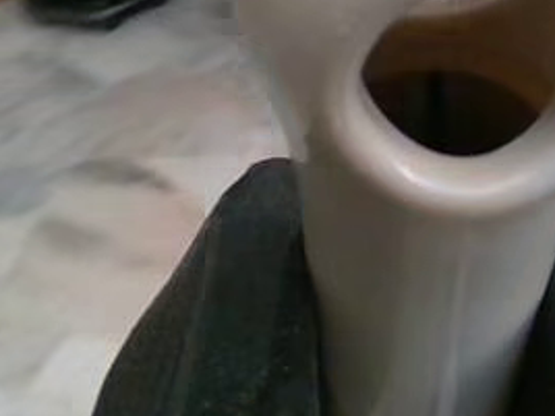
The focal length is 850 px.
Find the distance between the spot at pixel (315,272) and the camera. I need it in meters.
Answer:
The camera is 0.070m from the spot at pixel (315,272).
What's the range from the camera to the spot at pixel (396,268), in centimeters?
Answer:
Maybe 6.4cm.
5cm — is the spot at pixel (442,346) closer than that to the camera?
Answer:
no
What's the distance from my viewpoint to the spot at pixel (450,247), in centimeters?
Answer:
Approximately 6.2cm.
